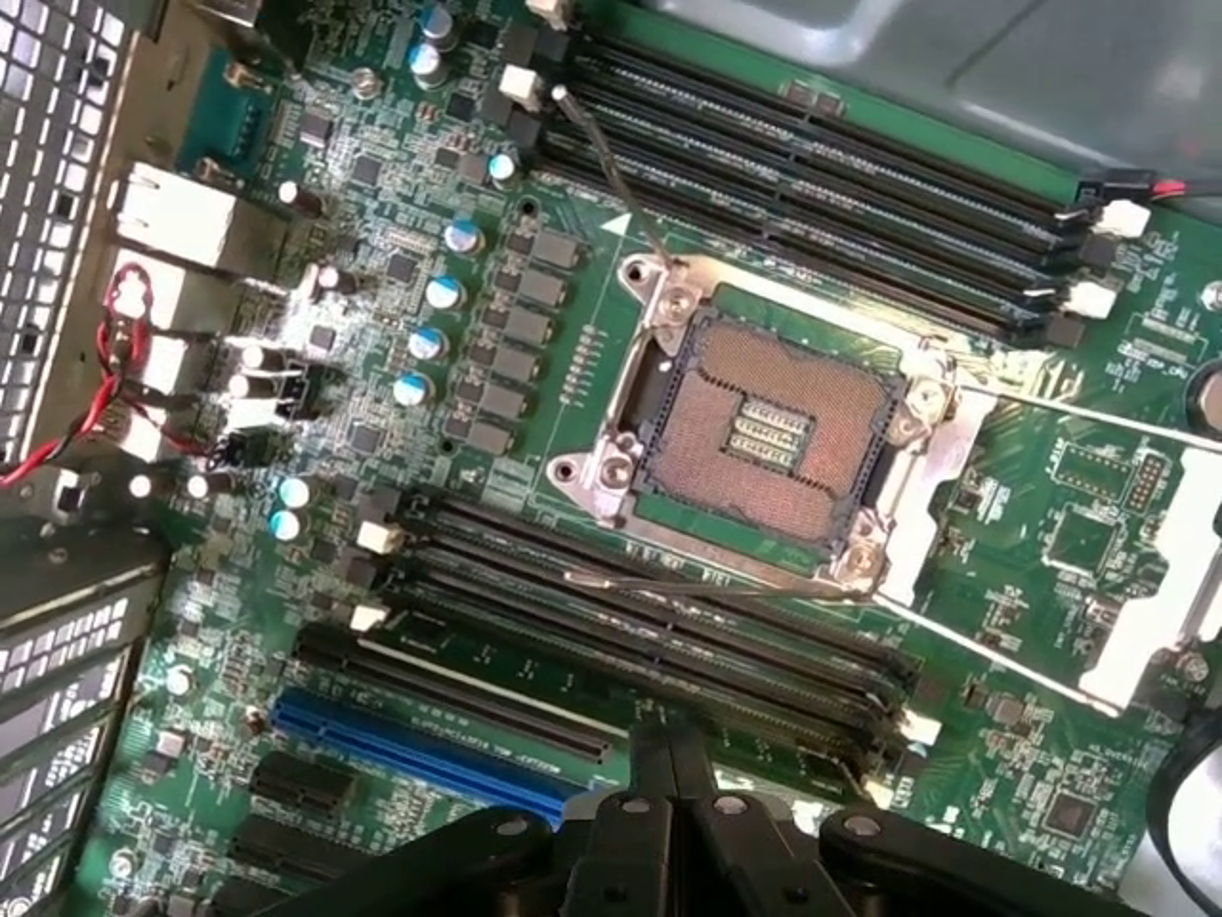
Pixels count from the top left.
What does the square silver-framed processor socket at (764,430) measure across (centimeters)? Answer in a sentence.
Width-wise, the square silver-framed processor socket at (764,430) comes in at 8.6 centimeters.
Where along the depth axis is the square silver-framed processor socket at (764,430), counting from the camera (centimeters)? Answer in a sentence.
Along the camera's viewing axis, the square silver-framed processor socket at (764,430) is 20.2 centimeters out.
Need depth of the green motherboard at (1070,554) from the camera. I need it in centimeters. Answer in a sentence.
Relative to the camera, the green motherboard at (1070,554) sits at a depth of 20.5 centimeters.
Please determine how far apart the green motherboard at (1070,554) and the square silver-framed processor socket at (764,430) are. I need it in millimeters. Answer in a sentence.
The 3D distance between the green motherboard at (1070,554) and the square silver-framed processor socket at (764,430) comes to 92 millimeters.
